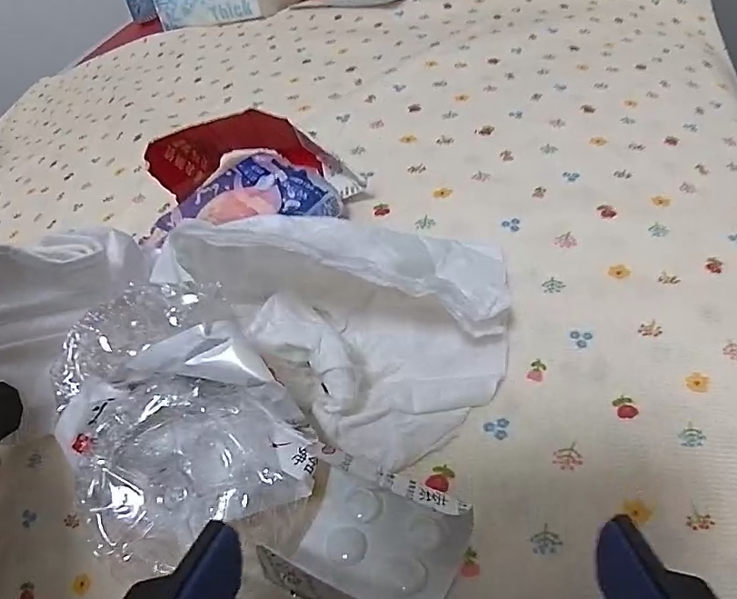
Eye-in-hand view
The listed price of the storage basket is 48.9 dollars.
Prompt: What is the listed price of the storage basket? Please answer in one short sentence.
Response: The listed price of the storage basket is 48.9 dollars.

Prompt: Check whether the distance from the camera to the crumpled white tissue near x=381, y=333 exceeds 0.42 metres. (yes/no)
Response: No

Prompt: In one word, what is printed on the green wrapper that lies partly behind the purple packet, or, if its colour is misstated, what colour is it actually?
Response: Red

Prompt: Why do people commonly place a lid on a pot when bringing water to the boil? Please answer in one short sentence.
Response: A lid traps heat, so the water boils sooner.

Prompt: Measure how far the point at x=578, y=166 and the point at x=293, y=381 are from each other.
Response: Around 0.16 metres

Prompt: Tell me the distance between the crumpled white tissue near x=381, y=333 and the small blister pack near x=372, y=560.
Response: Around 0.08 metres

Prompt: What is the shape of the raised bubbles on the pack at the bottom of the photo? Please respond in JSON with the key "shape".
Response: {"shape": "round"}

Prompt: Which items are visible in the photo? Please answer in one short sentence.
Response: The photo shows crumpled white tissues, clear plastic wrapping, a blister pack, a red and purple wrapper, and a patterned cloth.

Prompt: Checking: how far is the point at x=572, y=134 from my camera right now?
Response: Around 0.24 metres

